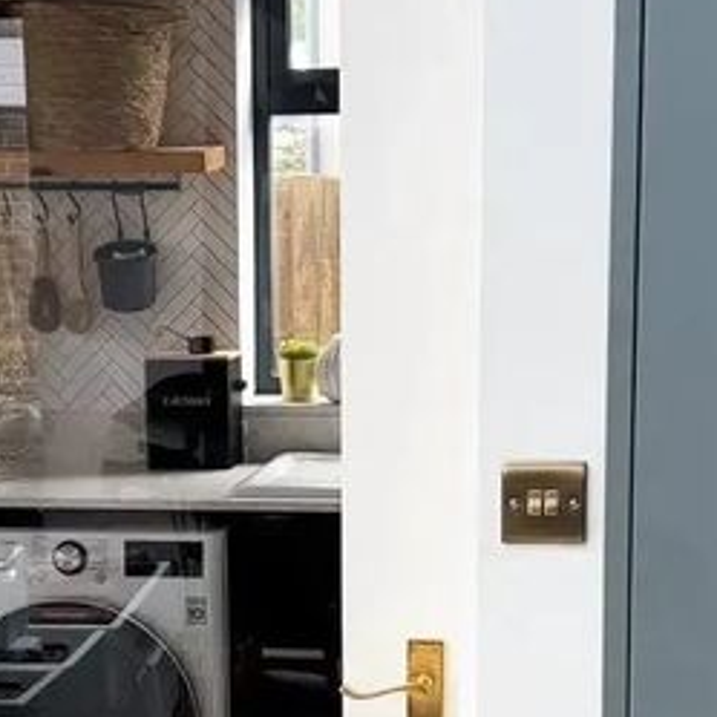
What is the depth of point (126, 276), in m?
2.383
